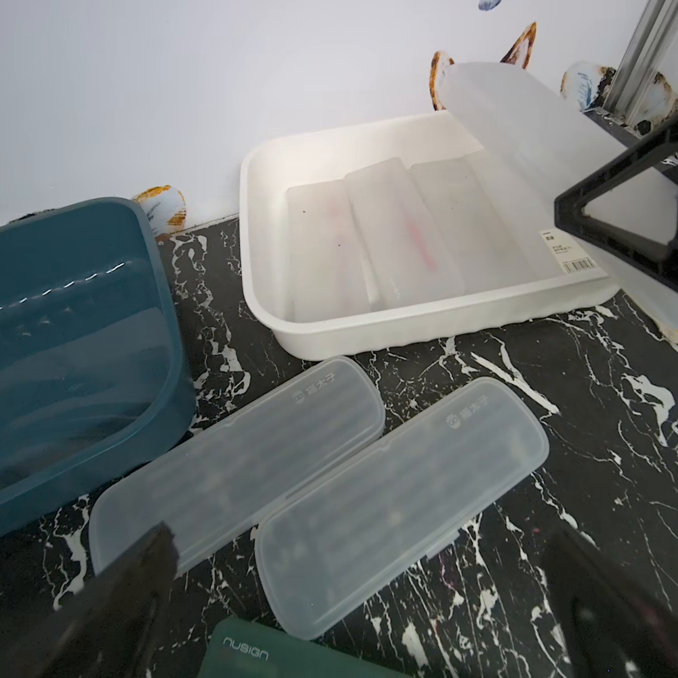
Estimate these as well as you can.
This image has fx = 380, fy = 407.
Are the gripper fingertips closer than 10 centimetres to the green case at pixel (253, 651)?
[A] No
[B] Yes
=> A
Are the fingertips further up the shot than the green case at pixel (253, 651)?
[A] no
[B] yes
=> B
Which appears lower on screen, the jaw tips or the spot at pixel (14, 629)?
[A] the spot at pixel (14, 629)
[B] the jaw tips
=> A
